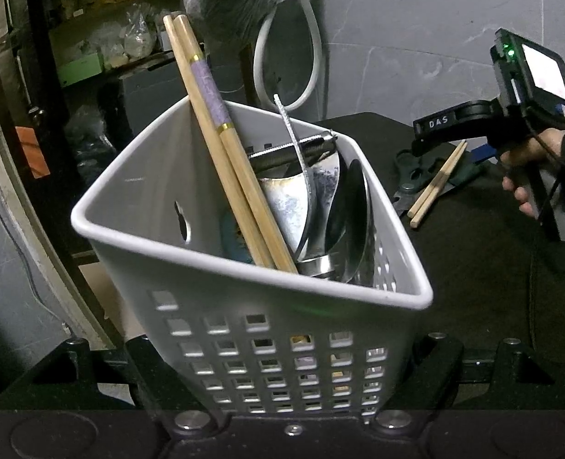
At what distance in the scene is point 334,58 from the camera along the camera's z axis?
735mm

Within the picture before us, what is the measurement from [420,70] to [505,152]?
1.027 ft

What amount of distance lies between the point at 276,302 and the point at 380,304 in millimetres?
22

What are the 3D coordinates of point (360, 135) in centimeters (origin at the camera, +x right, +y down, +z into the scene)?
(13.3, -16.3, 57.1)

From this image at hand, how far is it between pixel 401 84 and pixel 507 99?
1.273 feet

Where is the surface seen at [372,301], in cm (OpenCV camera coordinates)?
(1.9, 1.5, 6.9)

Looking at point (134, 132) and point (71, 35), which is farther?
point (71, 35)

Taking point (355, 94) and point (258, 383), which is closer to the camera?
point (258, 383)

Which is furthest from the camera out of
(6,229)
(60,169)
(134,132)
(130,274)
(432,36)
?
(60,169)

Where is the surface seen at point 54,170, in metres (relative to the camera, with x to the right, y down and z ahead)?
(-1.100, -0.290, 1.384)

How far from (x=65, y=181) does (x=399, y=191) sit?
1598 mm

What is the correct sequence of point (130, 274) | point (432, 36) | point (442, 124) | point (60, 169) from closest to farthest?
point (130, 274) < point (442, 124) < point (432, 36) < point (60, 169)

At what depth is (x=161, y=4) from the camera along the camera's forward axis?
1.599m

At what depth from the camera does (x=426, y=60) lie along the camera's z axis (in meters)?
0.486

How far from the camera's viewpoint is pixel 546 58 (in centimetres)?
22.6

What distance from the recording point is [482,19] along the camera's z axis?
0.351m

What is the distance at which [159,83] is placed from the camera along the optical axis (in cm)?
103.8

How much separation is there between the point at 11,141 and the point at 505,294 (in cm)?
105.1

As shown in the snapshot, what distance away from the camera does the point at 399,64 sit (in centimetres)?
55.0

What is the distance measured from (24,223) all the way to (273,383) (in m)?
0.929

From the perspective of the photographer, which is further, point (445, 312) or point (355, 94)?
point (355, 94)

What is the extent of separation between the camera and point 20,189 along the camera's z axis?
70.7 cm

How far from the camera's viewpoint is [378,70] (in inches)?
24.16
